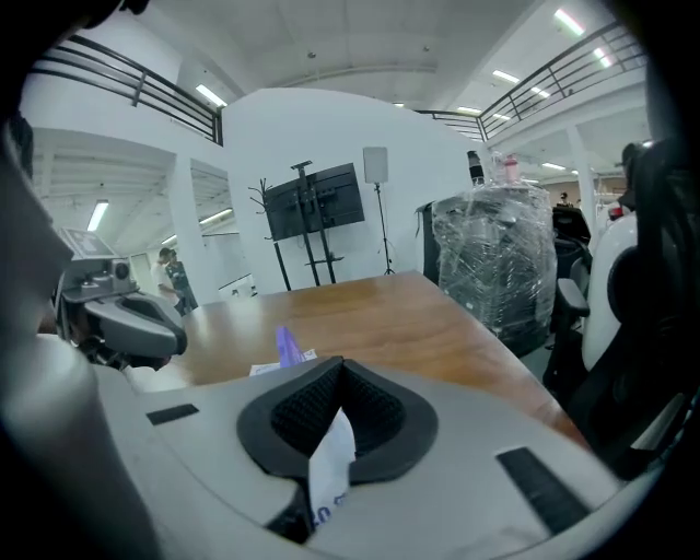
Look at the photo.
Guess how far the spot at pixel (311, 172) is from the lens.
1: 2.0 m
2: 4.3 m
1: 2.0 m
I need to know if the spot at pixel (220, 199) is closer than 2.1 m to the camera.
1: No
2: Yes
1: No
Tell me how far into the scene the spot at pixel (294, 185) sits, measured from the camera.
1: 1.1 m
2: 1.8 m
2: 1.8 m
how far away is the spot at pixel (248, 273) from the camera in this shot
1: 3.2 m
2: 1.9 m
1: 3.2 m
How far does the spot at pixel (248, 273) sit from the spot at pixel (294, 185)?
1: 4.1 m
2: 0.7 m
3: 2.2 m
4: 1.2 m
3: 2.2 m
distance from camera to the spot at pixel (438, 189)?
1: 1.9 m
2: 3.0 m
1: 1.9 m
